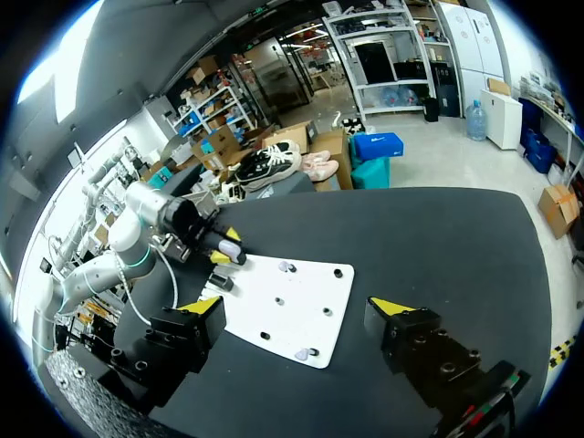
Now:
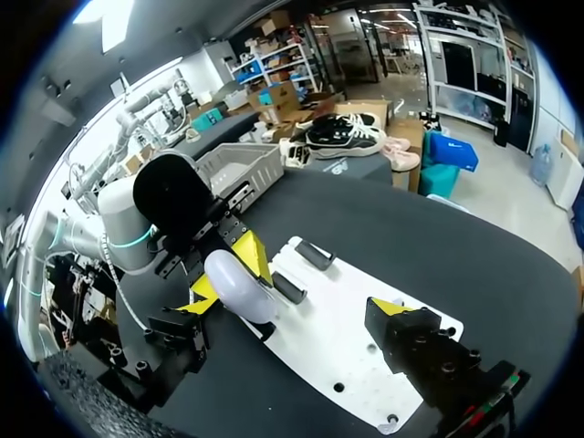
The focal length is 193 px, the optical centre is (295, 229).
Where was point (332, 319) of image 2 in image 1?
[253, 291]
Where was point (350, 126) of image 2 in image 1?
[268, 157]
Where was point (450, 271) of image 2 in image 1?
[336, 235]
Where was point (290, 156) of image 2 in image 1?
[230, 195]
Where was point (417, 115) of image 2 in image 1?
[340, 124]
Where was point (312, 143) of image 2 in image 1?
[242, 180]
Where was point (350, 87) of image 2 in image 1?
[283, 115]
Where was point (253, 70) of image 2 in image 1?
[192, 121]
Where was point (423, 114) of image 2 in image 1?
[346, 121]
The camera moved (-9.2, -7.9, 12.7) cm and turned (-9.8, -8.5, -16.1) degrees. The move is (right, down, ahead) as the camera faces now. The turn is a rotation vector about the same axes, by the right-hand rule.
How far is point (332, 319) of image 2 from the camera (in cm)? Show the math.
Same point in image 1: (253, 291)
Lens distortion: too large to triangulate
Estimated depth ≈ 22.0 cm
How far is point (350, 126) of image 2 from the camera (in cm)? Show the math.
Same point in image 1: (268, 157)
Lens distortion: too large to triangulate
Estimated depth ≈ 60.6 cm
